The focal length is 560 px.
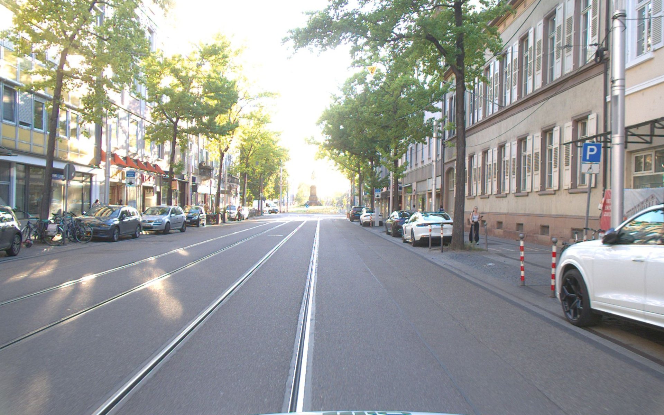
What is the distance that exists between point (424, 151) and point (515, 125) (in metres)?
24.5

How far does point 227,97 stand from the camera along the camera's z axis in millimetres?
37322

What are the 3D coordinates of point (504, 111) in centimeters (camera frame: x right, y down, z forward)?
(839, -447, 2813)

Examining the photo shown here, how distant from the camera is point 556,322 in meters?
8.05

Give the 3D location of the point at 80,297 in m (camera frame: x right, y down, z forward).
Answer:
(-4.13, 1.44, 8.99)

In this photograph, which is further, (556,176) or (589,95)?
(556,176)

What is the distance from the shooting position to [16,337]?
6.32m

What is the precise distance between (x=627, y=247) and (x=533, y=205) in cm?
1812

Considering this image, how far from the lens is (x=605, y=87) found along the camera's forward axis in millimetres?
17941

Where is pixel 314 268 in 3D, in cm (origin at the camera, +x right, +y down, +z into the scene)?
(-58, 154, 1408)

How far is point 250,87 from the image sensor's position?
5206cm

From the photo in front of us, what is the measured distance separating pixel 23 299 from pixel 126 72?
15792mm

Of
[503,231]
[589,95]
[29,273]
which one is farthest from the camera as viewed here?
[503,231]

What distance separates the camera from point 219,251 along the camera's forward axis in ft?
59.6

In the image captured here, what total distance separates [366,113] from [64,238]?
23001 millimetres

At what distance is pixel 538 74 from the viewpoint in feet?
78.4

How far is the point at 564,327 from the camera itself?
770 cm

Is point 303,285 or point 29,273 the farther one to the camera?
point 29,273

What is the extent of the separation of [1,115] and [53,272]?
15.1m

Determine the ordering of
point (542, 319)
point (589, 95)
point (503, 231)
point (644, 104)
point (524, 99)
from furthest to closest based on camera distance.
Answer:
point (503, 231) → point (524, 99) → point (589, 95) → point (644, 104) → point (542, 319)

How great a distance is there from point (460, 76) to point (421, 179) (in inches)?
1224

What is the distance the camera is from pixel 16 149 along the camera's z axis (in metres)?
25.1

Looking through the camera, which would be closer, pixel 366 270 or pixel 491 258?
pixel 366 270
